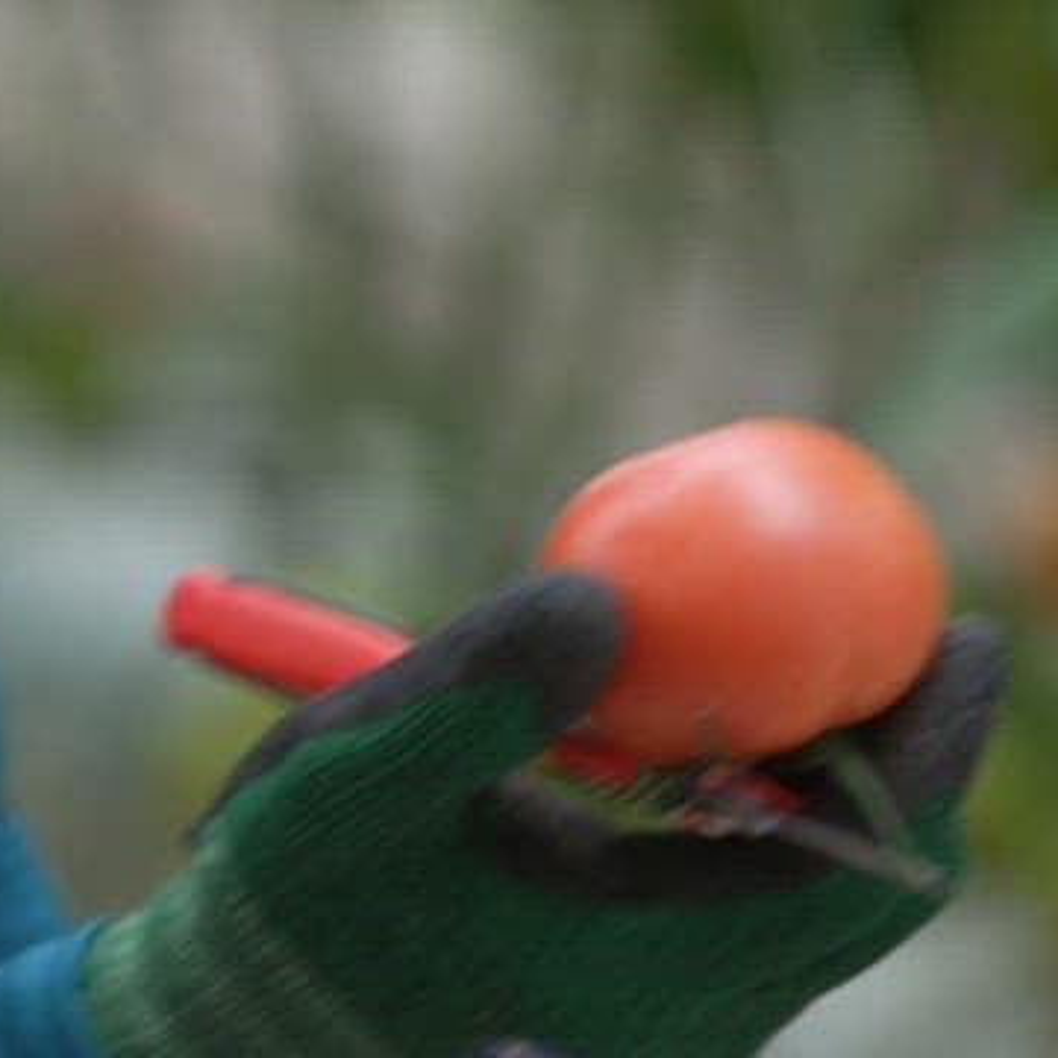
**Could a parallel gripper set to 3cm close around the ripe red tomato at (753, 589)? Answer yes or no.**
no

